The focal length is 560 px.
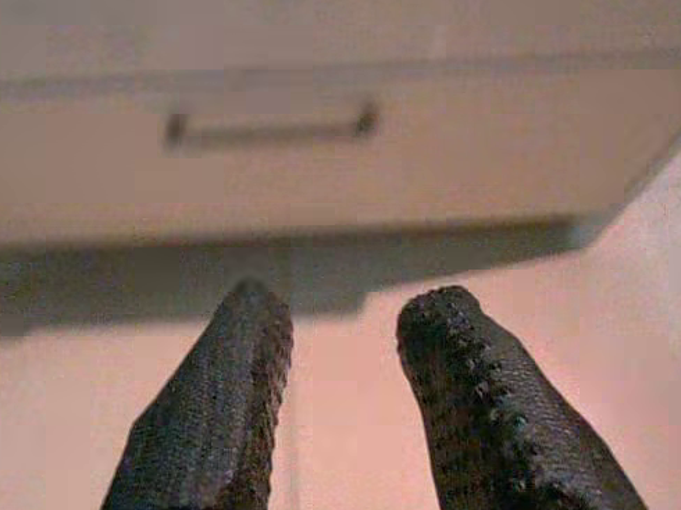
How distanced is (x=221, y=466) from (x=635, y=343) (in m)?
0.757

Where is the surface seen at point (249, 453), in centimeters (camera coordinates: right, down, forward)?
(-1.1, 2.3, 6.5)

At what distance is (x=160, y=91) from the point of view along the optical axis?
0.483 meters

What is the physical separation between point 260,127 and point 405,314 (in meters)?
0.459

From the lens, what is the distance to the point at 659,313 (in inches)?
28.63

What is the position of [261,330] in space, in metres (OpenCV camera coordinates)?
(-0.012, 0.011, 0.083)

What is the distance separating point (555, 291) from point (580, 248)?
0.245ft

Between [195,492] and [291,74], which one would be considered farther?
[291,74]

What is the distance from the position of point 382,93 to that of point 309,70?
0.242 feet

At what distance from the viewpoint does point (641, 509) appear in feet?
0.194

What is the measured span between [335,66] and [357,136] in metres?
0.099

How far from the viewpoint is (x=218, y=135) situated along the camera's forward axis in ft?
1.779

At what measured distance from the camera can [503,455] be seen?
6.4 centimetres

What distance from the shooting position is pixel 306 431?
2.179 feet

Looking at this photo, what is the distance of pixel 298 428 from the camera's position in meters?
0.665

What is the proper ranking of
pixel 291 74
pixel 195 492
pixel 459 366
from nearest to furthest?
1. pixel 195 492
2. pixel 459 366
3. pixel 291 74

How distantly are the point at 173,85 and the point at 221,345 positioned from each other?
452 mm

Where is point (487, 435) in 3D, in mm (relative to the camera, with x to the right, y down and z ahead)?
(18, 22, 68)

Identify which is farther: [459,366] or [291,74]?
[291,74]

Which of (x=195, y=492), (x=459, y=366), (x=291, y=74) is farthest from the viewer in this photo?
(x=291, y=74)

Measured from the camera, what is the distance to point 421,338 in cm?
9.6

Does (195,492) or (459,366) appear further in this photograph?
(459,366)

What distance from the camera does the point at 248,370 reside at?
0.072 m
